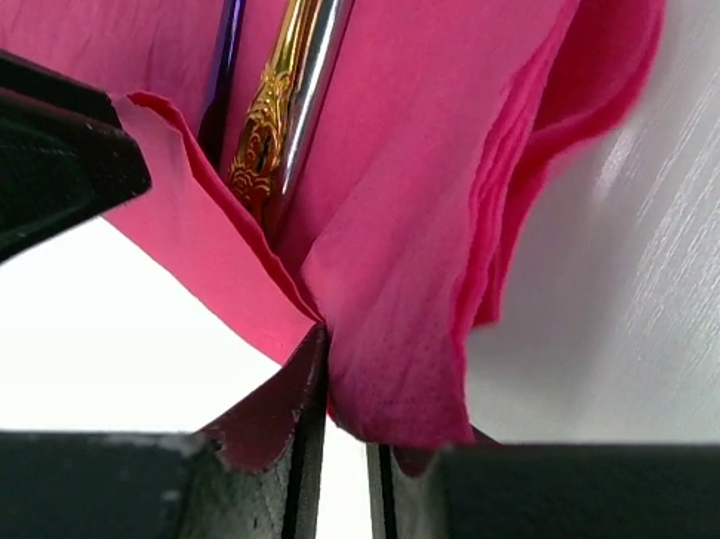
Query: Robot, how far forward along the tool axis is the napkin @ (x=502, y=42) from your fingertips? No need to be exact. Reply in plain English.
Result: Approximately 1 inch.
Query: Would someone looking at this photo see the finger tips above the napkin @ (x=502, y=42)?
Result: No.
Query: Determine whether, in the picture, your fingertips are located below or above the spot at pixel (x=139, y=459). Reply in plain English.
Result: In the picture, the fingertips are above the spot at pixel (x=139, y=459).
